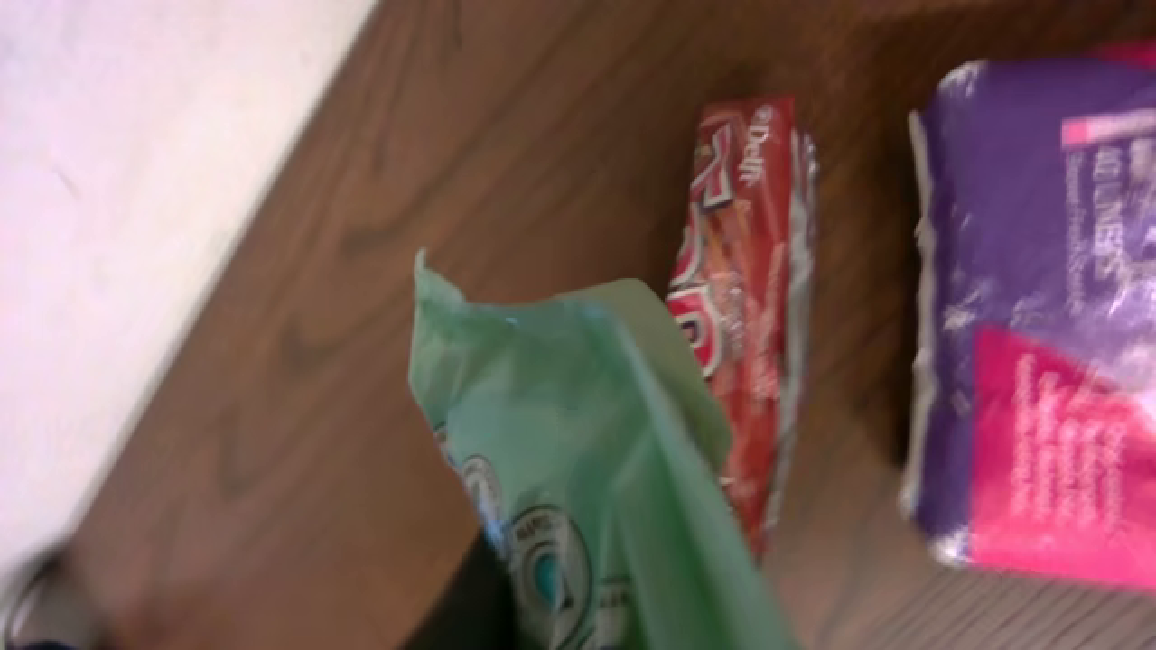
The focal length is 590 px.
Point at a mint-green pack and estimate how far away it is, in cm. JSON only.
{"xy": [620, 481], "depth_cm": 7.4}
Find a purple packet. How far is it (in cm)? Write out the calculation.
Position in the image: (1030, 481)
Edge pixels: (1028, 62), (1028, 571)
Size in the image = 571 - 62 = 509 px
Real size: about 13.0 cm
Distance = focal length * real size / size in the image = 590 * 13.0 / 509 = 15.1 cm
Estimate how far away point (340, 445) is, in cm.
30.5
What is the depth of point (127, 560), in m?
0.38
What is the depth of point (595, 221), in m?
0.25
